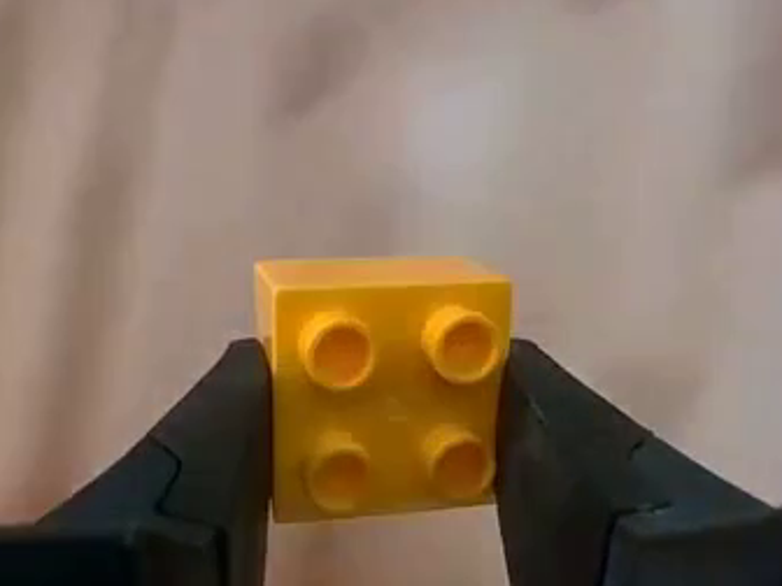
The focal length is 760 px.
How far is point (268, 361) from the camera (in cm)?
9.7
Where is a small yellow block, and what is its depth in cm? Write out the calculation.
Pixel: (387, 387)
Edge pixels: (273, 392), (499, 385)
Span in pixels = √((499 - 273)² + (392 - 385)²) = 226 px
Real span ≈ 2.8 cm
Depth = focal length × real span / span in pixels = 760 × 2.8 / 226 = 9.4 cm
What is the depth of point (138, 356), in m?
0.284
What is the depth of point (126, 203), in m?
0.290
